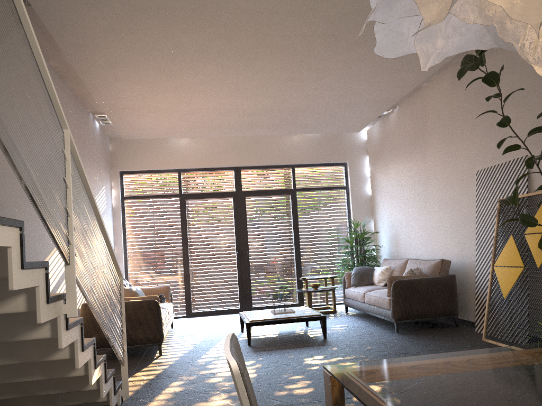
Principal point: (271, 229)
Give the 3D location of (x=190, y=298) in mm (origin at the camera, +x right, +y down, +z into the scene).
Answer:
(-1558, 1365, 9103)

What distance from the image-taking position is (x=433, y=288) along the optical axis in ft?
20.2

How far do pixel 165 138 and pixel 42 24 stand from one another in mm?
4514

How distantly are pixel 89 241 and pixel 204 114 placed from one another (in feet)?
16.3

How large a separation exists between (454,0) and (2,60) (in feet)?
5.11

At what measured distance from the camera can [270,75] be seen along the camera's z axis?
6019 millimetres

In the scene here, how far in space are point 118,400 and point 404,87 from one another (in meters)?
5.57

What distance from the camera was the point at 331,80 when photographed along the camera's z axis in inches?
249

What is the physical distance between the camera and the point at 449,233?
22.0 feet

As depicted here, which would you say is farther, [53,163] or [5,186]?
[5,186]

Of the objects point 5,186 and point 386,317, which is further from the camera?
point 386,317

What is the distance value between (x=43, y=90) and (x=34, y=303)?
3.22ft

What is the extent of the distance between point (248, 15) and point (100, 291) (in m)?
2.94

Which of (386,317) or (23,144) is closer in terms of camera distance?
(23,144)

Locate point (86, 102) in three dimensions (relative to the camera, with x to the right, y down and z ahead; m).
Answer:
(-2.73, -1.87, 6.91)

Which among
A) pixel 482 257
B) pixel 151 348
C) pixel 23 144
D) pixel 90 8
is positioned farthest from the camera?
pixel 151 348

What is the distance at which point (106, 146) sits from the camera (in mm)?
8594

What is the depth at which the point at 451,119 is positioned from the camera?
21.2ft

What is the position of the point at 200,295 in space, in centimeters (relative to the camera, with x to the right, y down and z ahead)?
(-138, 132, 921)

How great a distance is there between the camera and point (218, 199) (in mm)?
9368

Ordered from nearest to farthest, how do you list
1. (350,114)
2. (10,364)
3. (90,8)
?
(10,364) → (90,8) → (350,114)

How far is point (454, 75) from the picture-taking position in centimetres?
633

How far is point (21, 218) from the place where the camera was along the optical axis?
432 centimetres
